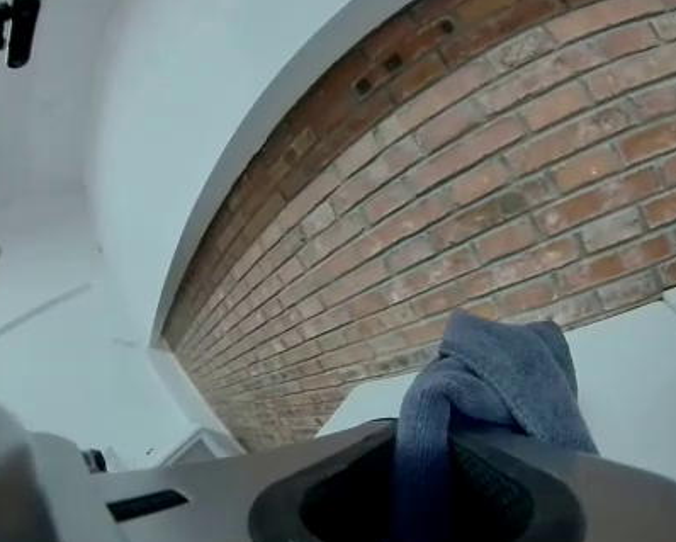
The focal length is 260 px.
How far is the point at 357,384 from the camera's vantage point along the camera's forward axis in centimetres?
76.5

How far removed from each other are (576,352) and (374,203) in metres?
0.495

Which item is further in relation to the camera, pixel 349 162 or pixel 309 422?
pixel 309 422

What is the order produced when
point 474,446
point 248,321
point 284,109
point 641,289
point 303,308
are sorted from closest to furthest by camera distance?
point 474,446 → point 641,289 → point 284,109 → point 303,308 → point 248,321

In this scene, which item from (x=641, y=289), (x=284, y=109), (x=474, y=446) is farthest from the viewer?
(x=284, y=109)

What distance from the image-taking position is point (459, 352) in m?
0.095

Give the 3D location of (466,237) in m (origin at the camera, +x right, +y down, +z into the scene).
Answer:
(0.238, -0.069, 0.442)

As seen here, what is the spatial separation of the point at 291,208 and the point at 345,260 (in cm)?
21.1

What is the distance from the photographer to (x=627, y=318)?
0.838 feet

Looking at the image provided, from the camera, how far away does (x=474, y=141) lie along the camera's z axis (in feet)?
1.266

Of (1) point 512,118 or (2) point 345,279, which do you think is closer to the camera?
(1) point 512,118

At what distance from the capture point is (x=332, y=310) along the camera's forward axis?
0.720m

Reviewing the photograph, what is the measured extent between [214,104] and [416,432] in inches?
28.80

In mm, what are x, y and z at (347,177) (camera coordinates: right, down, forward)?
(15, -208, 569)

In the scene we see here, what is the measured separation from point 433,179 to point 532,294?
0.967 ft

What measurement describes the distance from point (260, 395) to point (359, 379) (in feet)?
2.381

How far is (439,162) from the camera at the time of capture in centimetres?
43.6

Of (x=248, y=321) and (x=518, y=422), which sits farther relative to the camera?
(x=248, y=321)

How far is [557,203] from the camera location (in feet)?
1.056

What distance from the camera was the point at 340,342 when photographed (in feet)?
2.443

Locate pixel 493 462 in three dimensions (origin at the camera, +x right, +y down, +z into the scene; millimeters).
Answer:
(43, 58, 54)

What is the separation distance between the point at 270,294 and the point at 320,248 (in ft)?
0.979

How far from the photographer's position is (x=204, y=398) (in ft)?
6.543
